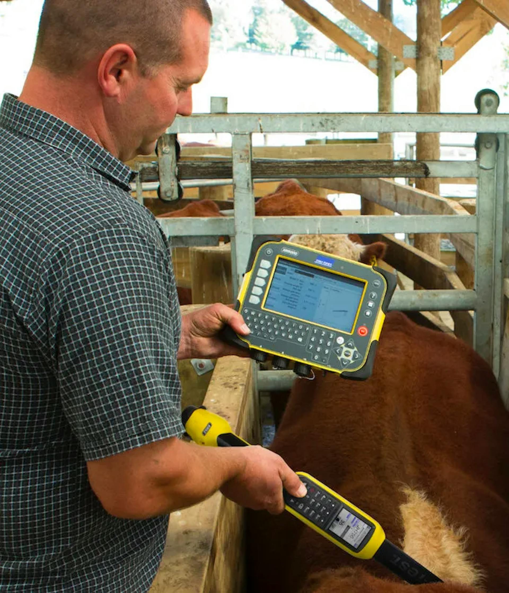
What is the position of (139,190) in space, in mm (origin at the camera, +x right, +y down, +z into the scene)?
(-428, -396, 2834)

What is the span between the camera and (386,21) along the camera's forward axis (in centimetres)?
611

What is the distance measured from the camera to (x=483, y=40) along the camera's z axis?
1262 inches

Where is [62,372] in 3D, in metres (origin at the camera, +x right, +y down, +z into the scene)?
(-0.26, 0.10, 1.04)

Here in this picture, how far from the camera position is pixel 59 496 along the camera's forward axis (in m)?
1.18

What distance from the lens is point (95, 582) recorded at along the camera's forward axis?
1.24 meters

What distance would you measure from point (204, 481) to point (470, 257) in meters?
2.53

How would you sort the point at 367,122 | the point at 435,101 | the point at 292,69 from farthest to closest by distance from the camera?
the point at 292,69 > the point at 435,101 > the point at 367,122

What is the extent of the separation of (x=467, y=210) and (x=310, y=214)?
105cm

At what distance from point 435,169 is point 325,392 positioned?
960mm

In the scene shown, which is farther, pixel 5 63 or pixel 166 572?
pixel 5 63

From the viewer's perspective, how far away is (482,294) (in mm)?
2924

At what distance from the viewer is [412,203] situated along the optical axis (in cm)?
430

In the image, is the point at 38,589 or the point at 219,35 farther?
the point at 219,35

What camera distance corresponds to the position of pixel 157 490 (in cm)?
109

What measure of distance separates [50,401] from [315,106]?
3208 cm

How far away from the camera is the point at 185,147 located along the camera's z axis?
8805mm

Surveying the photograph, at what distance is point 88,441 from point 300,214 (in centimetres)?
341

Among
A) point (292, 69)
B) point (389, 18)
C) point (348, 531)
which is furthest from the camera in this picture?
point (292, 69)

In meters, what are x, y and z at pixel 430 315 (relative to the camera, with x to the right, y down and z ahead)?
(0.92, 0.10, 3.97)

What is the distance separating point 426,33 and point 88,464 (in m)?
5.52

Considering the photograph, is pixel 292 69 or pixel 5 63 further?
pixel 292 69

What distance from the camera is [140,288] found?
105cm
